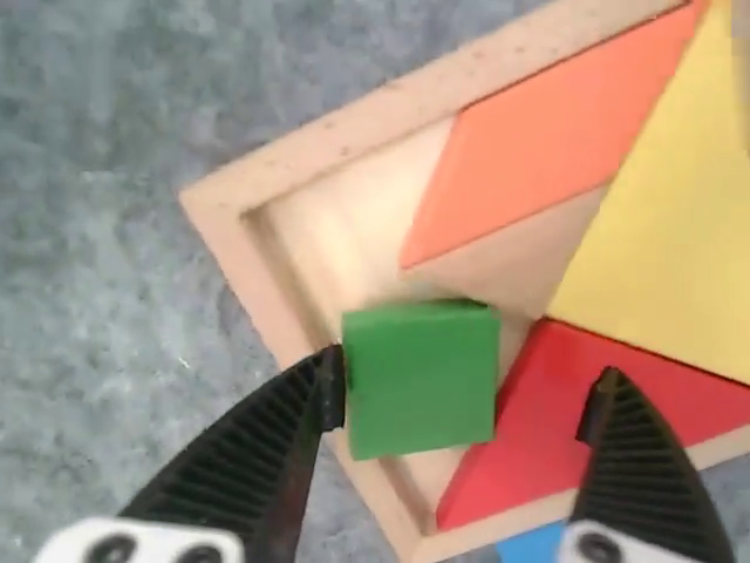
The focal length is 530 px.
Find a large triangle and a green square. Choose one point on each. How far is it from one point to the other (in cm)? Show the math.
Large triangle: at (667, 233), depth: about 12.2 cm
Green square: at (417, 377), depth: about 12.7 cm
Offset in the image plane: about 6.6 cm
Depth offset = 12.7 - 12.2 = 0.5 cm
Total distance = sqrt(offset in the image plane^2 + depth offset^2) = sqrt(6.6^2 + 0.5^2) = 6.6 cm
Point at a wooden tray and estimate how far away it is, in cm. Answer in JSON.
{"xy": [305, 154], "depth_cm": 11.7}
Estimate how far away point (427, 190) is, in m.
0.124
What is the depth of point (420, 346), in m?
0.125
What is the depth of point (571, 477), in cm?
14.5
